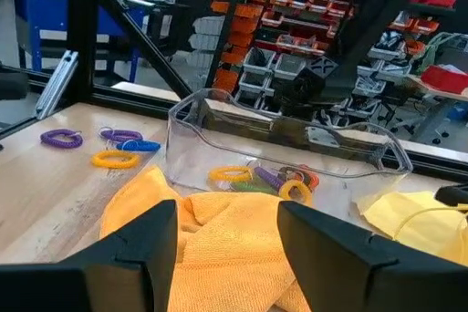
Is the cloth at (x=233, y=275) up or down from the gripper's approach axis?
down
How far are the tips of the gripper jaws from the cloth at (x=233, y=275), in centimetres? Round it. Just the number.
16
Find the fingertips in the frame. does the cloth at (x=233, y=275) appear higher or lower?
lower
